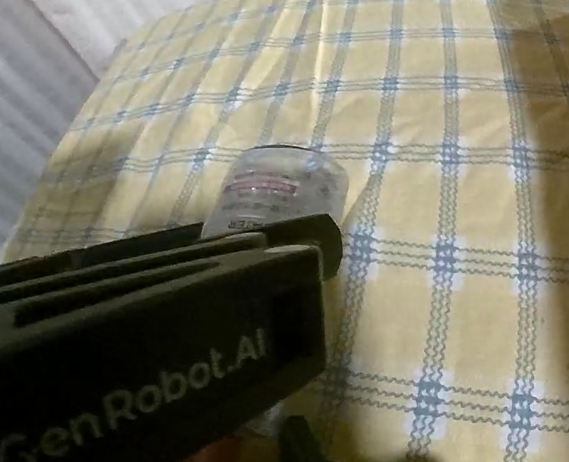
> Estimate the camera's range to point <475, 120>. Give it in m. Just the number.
0.169
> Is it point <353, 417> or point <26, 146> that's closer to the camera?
point <353, 417>
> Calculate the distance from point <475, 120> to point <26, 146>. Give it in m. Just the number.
0.439
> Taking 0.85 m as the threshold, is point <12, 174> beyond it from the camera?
nope
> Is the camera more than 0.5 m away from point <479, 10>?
nope
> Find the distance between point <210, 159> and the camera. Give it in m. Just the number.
0.204
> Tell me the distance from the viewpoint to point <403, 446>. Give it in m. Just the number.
0.109
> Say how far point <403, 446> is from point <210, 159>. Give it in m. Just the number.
0.151
